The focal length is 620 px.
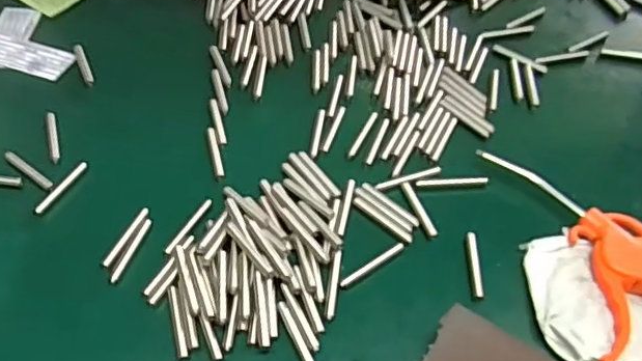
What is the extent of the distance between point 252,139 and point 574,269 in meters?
0.28

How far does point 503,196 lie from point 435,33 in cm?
22.4

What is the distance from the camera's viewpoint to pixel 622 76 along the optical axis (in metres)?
0.61

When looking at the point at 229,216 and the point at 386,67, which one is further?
the point at 386,67

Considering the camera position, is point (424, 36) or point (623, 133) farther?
point (424, 36)

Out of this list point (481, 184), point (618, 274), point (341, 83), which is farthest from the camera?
point (341, 83)

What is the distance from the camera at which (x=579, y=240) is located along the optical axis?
1.499 ft

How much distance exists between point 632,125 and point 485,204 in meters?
0.18

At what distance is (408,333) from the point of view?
41.7 centimetres

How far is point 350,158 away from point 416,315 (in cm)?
16.1

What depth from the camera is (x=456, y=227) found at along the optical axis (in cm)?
47.8

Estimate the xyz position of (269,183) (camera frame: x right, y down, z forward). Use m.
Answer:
(-0.042, 0.004, 0.507)

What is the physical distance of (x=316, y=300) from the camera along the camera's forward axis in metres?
0.43

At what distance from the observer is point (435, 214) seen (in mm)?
488

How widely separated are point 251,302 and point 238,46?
1.012 ft

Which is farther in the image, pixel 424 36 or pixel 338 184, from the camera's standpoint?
pixel 424 36

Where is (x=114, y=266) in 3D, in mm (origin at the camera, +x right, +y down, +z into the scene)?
(-151, 64, 454)

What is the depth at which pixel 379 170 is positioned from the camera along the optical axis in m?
0.52

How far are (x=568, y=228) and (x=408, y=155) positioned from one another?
14.6 cm

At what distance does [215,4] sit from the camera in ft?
2.25

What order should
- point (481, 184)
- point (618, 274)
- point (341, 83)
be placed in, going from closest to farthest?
1. point (618, 274)
2. point (481, 184)
3. point (341, 83)

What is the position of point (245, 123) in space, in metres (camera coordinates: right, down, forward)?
(-0.067, -0.048, 0.561)

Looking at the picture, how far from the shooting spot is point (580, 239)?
18.05 inches
